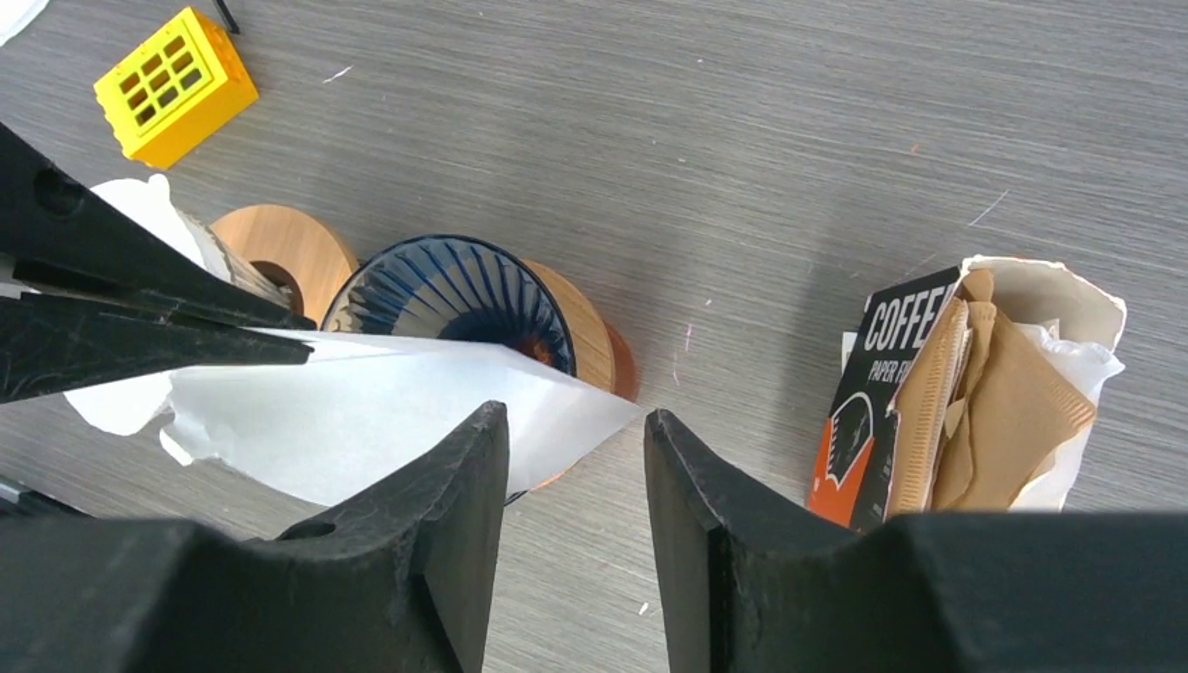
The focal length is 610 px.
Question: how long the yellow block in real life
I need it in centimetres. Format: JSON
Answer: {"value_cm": 10.6}

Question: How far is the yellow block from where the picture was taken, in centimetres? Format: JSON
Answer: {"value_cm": 42.0}

